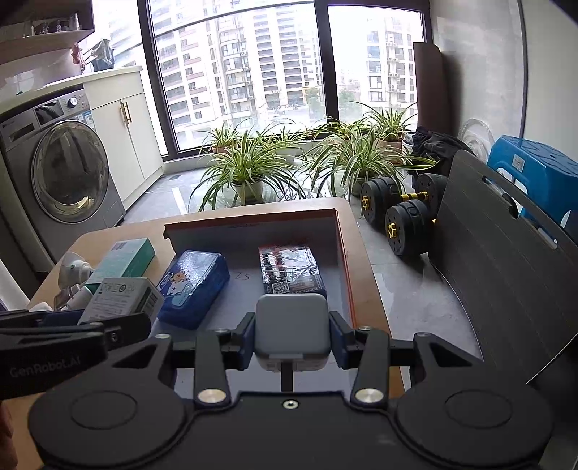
From this vantage point, how far off is the point at pixel (119, 298) (cm)? Leave out the unit. 15.4
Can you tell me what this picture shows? A black gripper holds a pale grey block over a shallow tray with two packages in it, in a bright room with a washing machine, potted plants and large windows.
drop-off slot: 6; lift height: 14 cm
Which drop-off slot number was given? The drop-off slot given is 6.
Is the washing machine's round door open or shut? It is shut.
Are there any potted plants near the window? Yes, several leafy ones.
Less than 38 cm from the camera: is that where the point at pixel (291, 271) is? True or false? true
Point (184, 428) or the blue tin at pixel (193, 286), farther from camera? blue tin at pixel (193, 286)
